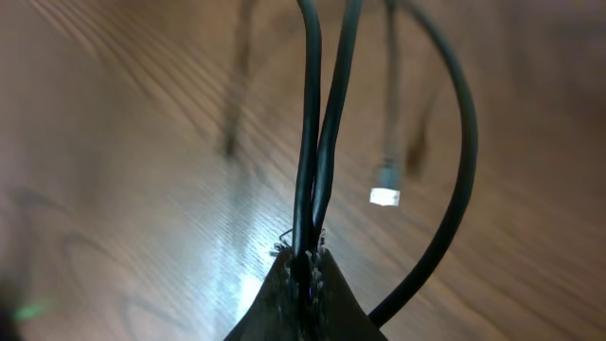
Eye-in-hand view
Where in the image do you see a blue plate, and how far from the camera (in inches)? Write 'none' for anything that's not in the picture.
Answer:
none
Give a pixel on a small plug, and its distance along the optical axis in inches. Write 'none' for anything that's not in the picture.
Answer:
[384, 197], 11in
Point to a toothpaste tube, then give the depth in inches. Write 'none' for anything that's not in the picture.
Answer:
none
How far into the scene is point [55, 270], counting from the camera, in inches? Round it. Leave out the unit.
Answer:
15
